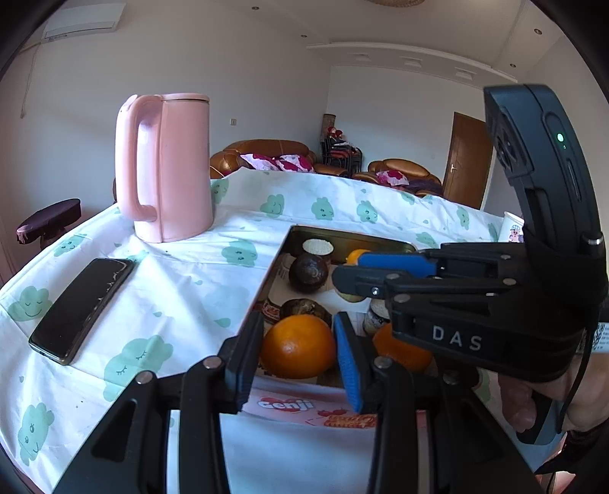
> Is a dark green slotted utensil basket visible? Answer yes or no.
No.
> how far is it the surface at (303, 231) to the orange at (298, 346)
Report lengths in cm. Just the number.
18.3
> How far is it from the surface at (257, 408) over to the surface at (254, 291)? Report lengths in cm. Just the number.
12.5
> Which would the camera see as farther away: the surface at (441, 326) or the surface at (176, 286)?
surface at (176, 286)
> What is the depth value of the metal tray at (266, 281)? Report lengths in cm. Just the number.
17.0
